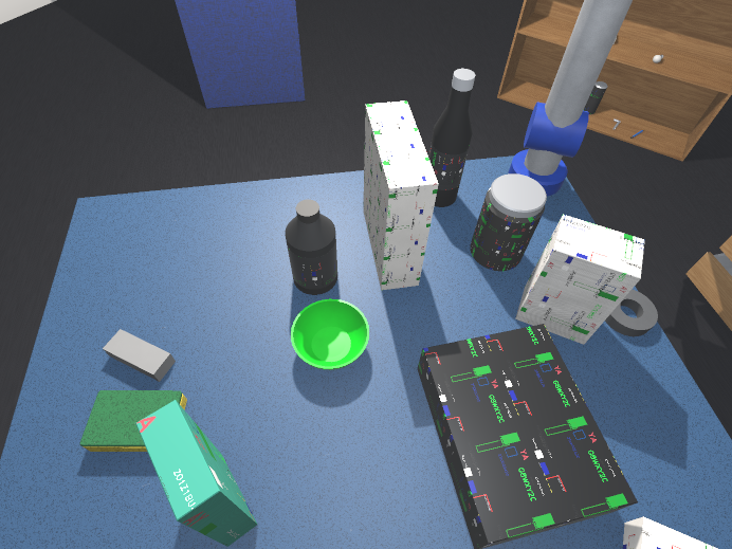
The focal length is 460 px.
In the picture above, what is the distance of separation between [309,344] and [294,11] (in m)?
1.58

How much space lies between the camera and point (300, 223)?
0.59 m

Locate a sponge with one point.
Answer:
[122, 417]

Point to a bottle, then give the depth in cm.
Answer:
[312, 249], 59.9 cm

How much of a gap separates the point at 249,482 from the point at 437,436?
0.23 m

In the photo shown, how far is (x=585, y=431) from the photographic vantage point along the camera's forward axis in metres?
0.51

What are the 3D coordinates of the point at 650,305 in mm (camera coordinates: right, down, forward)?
(411, 44, 664)

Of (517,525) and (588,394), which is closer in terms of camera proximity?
(517,525)

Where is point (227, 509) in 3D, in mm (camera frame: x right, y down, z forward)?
(-122, 207, 408)

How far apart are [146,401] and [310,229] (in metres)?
0.29

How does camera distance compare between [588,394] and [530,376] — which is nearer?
[530,376]

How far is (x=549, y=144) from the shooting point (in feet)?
2.42

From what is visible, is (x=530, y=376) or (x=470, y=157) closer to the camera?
(x=530, y=376)

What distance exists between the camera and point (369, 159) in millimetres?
642

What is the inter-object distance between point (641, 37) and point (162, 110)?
2.01m

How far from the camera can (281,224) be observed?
766 millimetres

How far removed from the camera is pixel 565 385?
1.784 ft

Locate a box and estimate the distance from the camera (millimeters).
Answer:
(397, 193), 530 millimeters

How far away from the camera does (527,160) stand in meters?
0.80

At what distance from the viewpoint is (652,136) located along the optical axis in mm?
1939
